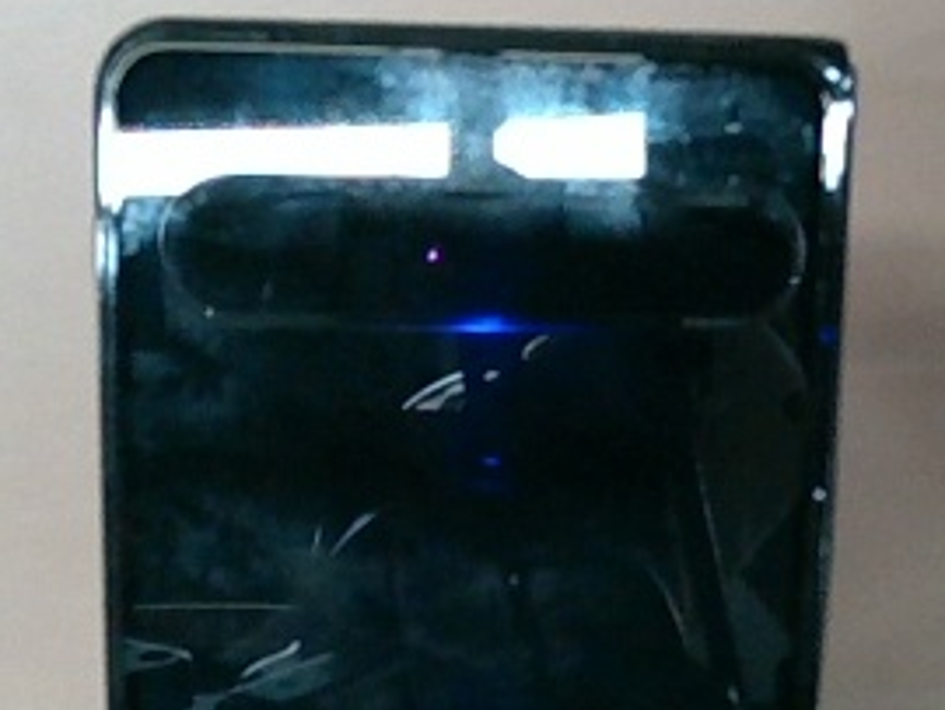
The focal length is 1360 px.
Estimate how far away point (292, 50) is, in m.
0.129
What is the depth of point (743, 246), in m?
0.132
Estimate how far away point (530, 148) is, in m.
0.130
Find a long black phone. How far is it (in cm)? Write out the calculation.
Pixel: (470, 641)
Edge pixels: (110, 645), (820, 645)
Size in pixels = 820 - 110 = 710 px
Real size ≈ 7.2 cm
Distance from the camera = focal length * real size / size in pixels = 1360 * 7.2 / 710 = 13.8 cm
